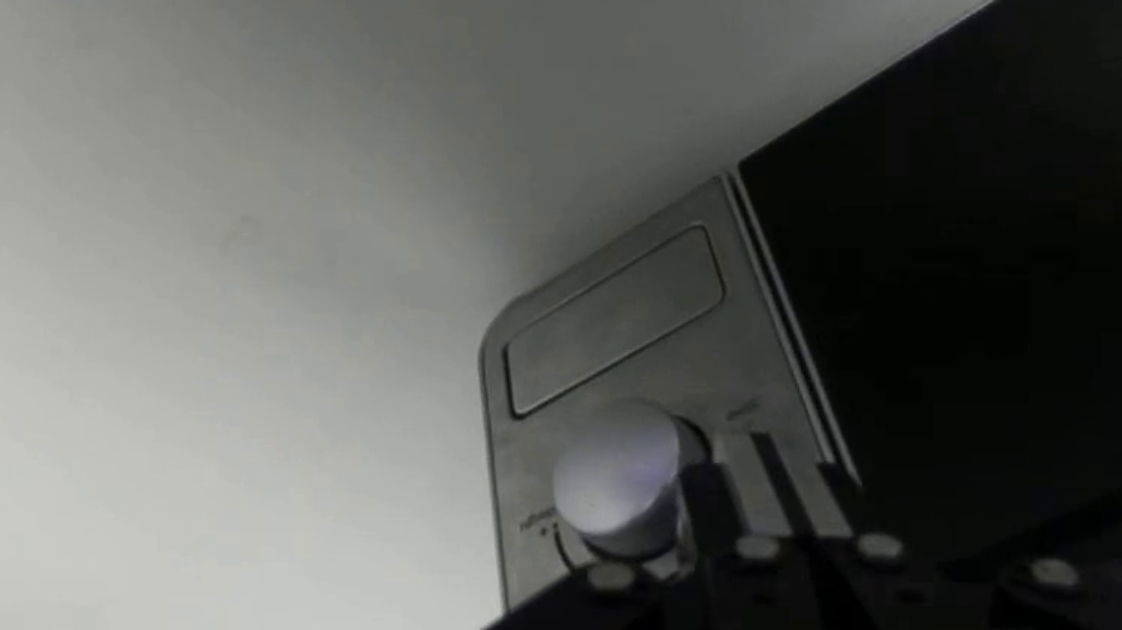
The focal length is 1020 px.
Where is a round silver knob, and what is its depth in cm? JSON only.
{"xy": [617, 478], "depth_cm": 20.3}
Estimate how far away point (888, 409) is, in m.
0.188
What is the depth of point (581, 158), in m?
0.248
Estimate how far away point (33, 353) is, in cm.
27.5
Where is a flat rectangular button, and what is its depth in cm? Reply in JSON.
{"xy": [617, 321], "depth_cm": 24.0}
